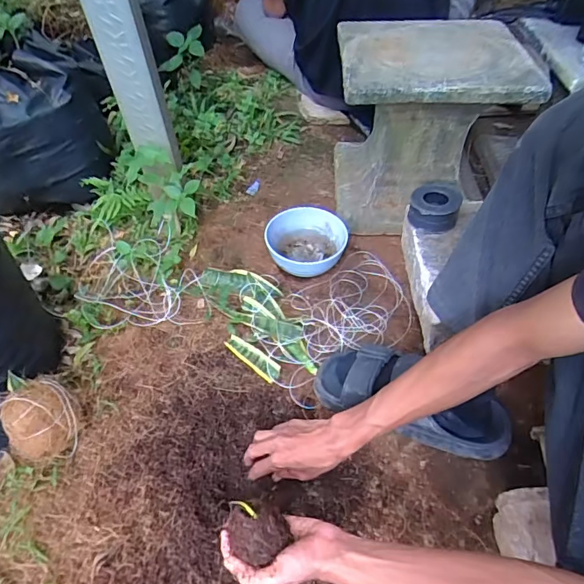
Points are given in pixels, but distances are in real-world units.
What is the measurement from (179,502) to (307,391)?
0.814 feet

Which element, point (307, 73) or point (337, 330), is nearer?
point (337, 330)

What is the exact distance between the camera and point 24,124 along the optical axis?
0.885 m

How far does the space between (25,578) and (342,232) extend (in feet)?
2.271

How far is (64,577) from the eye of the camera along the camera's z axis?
55.0 cm

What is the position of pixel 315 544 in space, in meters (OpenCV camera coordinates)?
(0.023, 0.244, 0.447)

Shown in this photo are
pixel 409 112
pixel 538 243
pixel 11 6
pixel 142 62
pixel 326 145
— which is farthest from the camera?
pixel 11 6

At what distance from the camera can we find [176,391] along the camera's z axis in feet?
2.326

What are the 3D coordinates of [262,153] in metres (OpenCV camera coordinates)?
(-0.071, -0.342, 1.133)

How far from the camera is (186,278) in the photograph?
2.814 feet

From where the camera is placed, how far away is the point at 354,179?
0.999m

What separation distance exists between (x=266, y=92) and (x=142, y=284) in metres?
0.814

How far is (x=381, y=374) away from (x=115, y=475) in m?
0.396

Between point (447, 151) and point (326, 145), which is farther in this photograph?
point (326, 145)

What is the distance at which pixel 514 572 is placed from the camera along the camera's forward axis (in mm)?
375

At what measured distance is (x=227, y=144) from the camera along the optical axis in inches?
45.79

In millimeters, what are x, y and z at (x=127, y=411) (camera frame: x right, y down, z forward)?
(-243, 177, 682)

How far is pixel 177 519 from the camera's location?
0.533 meters

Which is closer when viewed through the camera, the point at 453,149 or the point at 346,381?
the point at 346,381

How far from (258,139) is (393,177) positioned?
0.374 metres

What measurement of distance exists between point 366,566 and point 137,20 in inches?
30.53

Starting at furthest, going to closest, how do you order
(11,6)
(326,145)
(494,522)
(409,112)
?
(11,6)
(326,145)
(409,112)
(494,522)

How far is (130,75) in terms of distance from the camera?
0.740m
